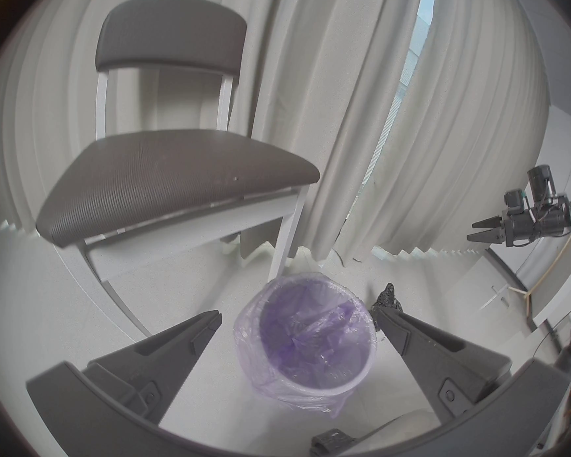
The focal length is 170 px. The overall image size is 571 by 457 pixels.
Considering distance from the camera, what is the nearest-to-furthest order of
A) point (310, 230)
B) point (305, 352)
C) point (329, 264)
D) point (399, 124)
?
1. point (305, 352)
2. point (399, 124)
3. point (310, 230)
4. point (329, 264)

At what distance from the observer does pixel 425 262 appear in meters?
0.976

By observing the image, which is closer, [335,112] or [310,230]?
[335,112]

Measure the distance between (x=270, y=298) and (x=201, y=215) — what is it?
19.8 cm

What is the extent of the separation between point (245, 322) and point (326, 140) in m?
0.482

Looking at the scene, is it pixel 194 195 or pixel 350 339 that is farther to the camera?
pixel 350 339

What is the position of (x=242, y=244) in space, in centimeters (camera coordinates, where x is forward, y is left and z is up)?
(60.0, 15.3, -5.6)

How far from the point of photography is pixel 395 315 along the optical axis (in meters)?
0.072

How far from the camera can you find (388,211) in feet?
2.035

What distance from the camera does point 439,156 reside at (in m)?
0.578

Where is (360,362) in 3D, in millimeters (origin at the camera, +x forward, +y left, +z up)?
(231, -126, -231)

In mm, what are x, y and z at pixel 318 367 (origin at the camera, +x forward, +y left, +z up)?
(223, -50, -222)

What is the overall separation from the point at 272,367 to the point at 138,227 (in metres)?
0.237

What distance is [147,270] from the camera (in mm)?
504

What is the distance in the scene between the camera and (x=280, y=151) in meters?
0.307

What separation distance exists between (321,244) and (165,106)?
72.9 centimetres

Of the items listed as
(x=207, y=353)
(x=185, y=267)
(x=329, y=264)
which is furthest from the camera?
(x=329, y=264)

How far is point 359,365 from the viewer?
0.738 ft

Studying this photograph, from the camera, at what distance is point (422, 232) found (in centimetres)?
84.3

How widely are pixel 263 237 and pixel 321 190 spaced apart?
0.947ft

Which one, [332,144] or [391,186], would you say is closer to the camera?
[332,144]

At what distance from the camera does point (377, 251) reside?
95.6cm

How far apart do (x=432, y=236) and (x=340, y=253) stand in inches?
31.06
